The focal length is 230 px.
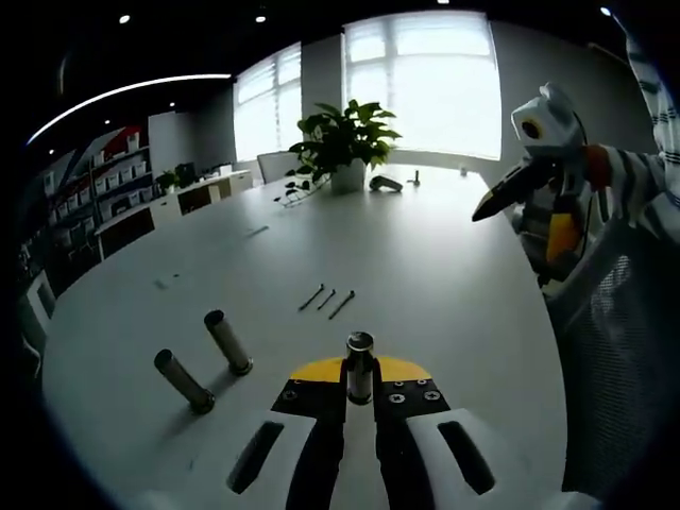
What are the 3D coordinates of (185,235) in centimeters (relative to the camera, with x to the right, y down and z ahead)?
(-50.5, -7.5, 52.5)

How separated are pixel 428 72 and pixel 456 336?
256.1cm

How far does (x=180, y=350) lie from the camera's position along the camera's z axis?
0.608 feet

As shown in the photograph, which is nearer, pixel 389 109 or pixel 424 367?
pixel 424 367

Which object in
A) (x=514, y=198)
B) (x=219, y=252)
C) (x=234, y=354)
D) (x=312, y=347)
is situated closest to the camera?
(x=234, y=354)

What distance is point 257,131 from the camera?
297.6 cm

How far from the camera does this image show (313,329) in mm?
228

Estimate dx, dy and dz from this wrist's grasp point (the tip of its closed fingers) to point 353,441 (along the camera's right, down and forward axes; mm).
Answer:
(-5, 71, 8)

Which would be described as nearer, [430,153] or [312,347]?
[312,347]

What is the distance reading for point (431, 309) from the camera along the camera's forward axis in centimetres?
24.7

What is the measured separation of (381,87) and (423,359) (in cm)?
265.6

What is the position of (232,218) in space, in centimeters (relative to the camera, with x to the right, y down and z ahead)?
(-38.3, -13.0, 61.4)

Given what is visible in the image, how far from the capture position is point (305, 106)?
2354mm

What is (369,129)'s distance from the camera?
705 mm

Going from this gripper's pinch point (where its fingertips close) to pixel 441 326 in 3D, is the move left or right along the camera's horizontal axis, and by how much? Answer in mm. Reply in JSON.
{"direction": "right", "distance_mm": 88}

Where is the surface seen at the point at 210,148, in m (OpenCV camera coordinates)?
(-3.070, -2.378, 3.609)

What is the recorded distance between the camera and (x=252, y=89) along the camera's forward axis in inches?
104.08

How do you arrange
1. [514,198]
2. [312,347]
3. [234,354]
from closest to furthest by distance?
[234,354] → [312,347] → [514,198]

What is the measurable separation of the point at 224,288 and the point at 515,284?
17.12 inches

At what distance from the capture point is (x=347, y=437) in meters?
0.127

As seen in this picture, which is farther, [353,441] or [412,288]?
[412,288]

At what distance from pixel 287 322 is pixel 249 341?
49 mm

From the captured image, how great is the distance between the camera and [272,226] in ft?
1.701

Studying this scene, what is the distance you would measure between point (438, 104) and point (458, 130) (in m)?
0.338

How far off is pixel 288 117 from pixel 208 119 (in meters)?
2.453

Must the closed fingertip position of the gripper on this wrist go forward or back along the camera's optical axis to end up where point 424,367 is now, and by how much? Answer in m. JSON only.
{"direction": "forward", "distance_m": 0.065}

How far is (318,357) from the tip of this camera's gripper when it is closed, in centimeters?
9.5
